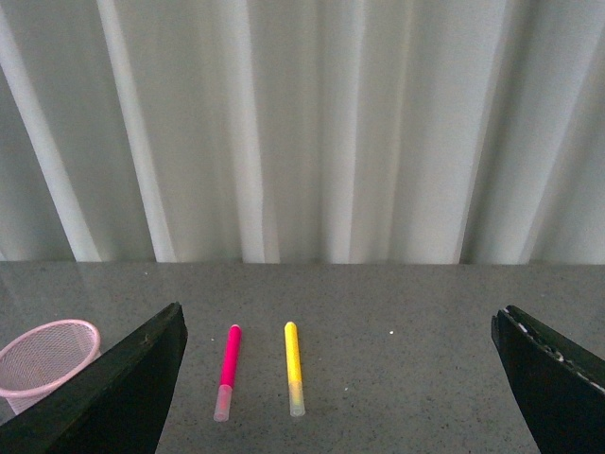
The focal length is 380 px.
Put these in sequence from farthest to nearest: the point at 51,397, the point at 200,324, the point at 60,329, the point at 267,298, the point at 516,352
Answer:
the point at 267,298 → the point at 200,324 → the point at 60,329 → the point at 516,352 → the point at 51,397

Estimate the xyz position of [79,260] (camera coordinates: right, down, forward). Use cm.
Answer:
(-40.6, 5.3, 68.0)

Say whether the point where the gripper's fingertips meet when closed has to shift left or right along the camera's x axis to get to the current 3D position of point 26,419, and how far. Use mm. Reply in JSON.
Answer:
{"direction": "left", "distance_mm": 53}

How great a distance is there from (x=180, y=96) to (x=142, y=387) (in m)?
0.538

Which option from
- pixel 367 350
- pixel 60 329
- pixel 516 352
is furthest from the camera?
pixel 367 350

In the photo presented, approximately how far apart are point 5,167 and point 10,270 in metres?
0.180

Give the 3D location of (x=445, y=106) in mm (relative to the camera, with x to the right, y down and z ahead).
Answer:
(206, -181, 541)

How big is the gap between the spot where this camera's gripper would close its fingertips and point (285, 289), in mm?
506

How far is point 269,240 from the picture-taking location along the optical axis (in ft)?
2.093

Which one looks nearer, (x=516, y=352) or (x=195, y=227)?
(x=516, y=352)

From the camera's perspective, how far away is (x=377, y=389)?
429 millimetres

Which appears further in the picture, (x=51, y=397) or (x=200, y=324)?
(x=200, y=324)

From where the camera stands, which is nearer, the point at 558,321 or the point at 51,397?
the point at 51,397

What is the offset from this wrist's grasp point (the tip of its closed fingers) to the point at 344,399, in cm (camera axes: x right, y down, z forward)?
(3.9, 16.5, 31.7)

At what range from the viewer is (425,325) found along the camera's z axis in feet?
1.710

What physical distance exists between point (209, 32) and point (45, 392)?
460mm

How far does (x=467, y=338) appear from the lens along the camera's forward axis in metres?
0.499

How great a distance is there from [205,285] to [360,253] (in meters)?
0.271

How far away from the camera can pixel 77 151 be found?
0.575 metres

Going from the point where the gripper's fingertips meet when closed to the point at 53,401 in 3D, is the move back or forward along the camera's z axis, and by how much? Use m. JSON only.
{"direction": "back", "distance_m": 0.036}

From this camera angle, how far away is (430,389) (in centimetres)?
42.8

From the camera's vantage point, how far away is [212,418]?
0.399m

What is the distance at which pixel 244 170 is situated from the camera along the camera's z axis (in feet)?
1.881

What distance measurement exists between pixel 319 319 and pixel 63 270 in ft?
1.509

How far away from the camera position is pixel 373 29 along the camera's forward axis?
0.480m

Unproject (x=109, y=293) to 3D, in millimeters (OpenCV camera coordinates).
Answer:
(-307, 98, 593)

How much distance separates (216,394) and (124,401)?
390 millimetres
